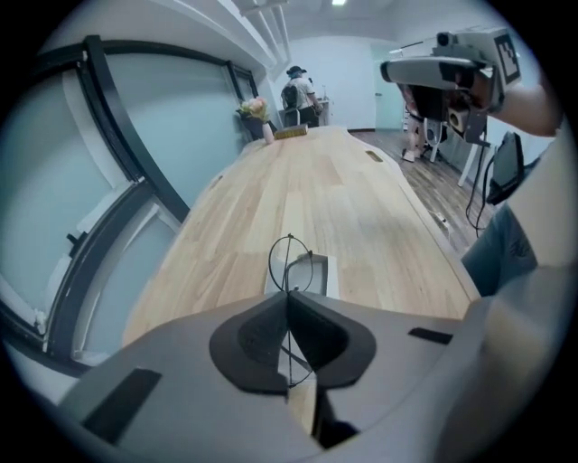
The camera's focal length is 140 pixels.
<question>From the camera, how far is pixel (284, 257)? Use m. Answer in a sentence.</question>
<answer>By my estimate, pixel (284, 257) is 0.232 m from the camera.</answer>
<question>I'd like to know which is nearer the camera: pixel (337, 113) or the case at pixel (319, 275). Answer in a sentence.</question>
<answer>Between the case at pixel (319, 275) and pixel (337, 113), the nearer to the camera turns out to be the case at pixel (319, 275).</answer>
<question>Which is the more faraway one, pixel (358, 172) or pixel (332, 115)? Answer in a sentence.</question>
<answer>In terms of distance to the camera, between pixel (358, 172) and pixel (332, 115) the larger belongs to pixel (332, 115).</answer>
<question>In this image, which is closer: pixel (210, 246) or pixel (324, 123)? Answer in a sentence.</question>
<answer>Of pixel (210, 246) and pixel (324, 123), the shallower in depth is pixel (210, 246).</answer>
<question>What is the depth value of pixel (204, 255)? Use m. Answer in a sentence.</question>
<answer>The camera's distance to pixel (204, 255) comes out to 0.279 m.</answer>
